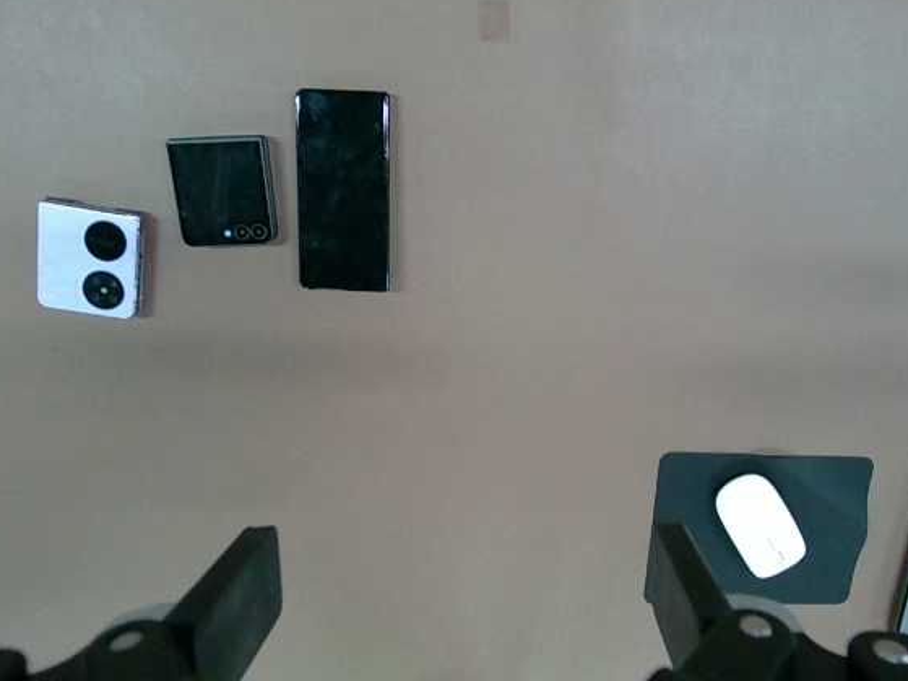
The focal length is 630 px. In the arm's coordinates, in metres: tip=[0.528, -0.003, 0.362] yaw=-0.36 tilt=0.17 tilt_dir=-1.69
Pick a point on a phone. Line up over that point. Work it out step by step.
Phone: at (338, 124)
Spot straight below the gripper: (477, 262)
Gap right in the picture ~ -0.103 m
Gap up in the picture ~ 0.113 m
Picture right, in the arm's axes = (cos(yaw), sin(yaw)) = (cos(-0.36), sin(-0.36)) = (0.936, -0.352)
Picture up, in the arm's axes = (-sin(yaw), cos(yaw)) = (0.352, 0.936)
Move = gap right * picture right + gap up * picture up = -0.103 * (0.936, -0.352) + 0.113 * (0.352, 0.936) = (-0.057, 0.142) m
Target = tip + move = (0.528, -0.003) + (-0.057, 0.142) = (0.471, 0.139) m
Length of the move = sqrt((-0.057)**2 + 0.142**2) = 0.153 m
Lined up already (within 0.02 m)? 0.153 >= 0.02, so no
